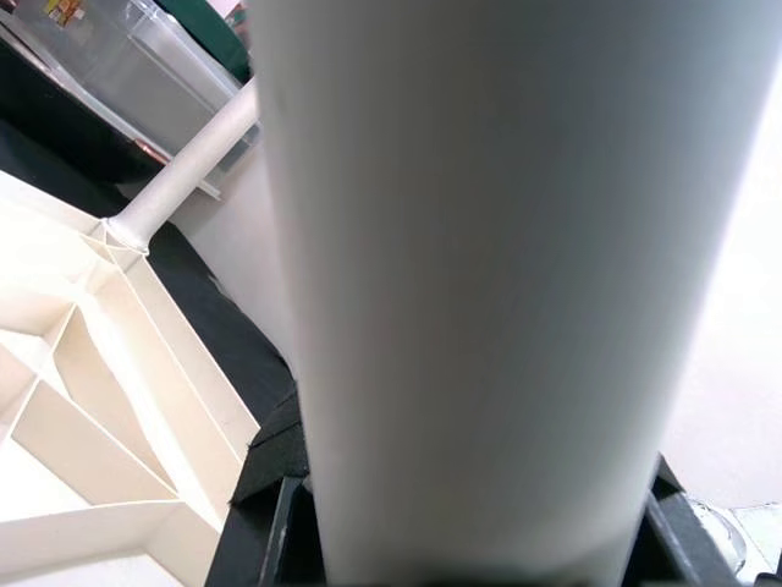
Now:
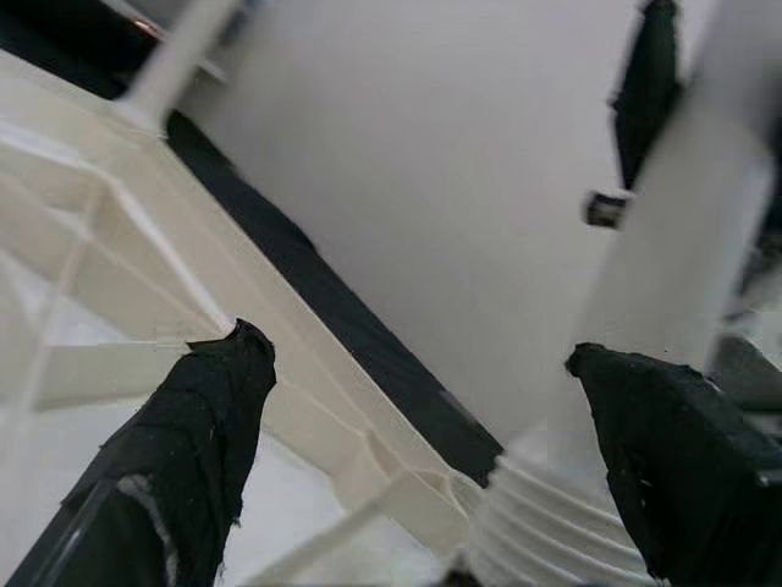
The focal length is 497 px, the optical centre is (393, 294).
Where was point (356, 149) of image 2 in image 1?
hidden
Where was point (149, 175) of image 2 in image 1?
[128, 297]
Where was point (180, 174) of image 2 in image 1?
[160, 295]
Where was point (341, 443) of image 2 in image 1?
out of view
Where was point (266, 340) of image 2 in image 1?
on the gripper
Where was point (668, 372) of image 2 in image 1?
on the gripper
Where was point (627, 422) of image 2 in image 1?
on the gripper
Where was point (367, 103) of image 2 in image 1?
hidden
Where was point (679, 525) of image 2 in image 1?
on the gripper
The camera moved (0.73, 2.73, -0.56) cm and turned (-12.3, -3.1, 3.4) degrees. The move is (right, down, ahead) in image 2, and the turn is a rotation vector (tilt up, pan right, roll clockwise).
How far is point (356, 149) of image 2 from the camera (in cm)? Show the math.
Match in image 1: hidden, so can't triangulate
Depth ≈ 80.5 cm
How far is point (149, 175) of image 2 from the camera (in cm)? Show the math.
Match in image 1: (128, 297)
Lens distortion: small
With the camera's turn undone = (128, 297) rotated by (12.3, 3.1, -3.4) degrees = (155, 205)
Disparity in y = 205 - 175 = 30 px
Pixels from centre = 205 - 294 = -89 px
Depth = (focal length · move down - pixels from centre · move ahead) / disparity = (497 · 2.73 - (-89) · (-0.56)) / 30 = (1356.81 - 49.84) / 30 = 1306.97 / 30 = 43.6 cm
